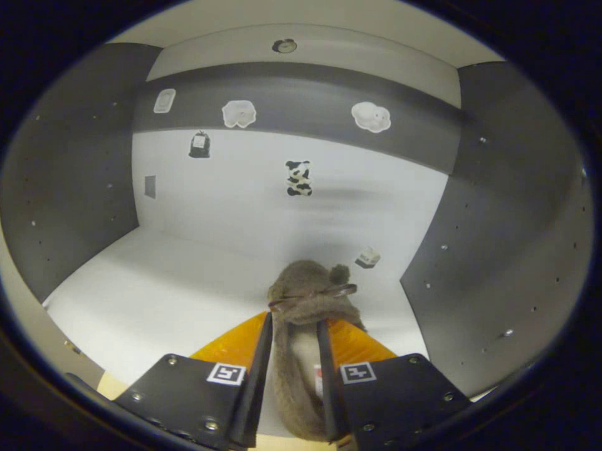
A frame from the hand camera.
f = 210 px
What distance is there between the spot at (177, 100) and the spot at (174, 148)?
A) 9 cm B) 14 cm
A) 9 cm
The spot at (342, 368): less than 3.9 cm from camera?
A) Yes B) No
B) No
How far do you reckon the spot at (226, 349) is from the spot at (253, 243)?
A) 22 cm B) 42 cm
A) 22 cm
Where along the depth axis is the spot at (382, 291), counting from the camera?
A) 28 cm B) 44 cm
A) 28 cm
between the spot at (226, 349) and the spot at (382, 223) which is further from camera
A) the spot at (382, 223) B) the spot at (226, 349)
A) the spot at (382, 223)
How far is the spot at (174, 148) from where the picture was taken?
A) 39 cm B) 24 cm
B) 24 cm
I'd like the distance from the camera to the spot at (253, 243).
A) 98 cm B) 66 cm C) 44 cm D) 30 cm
D) 30 cm
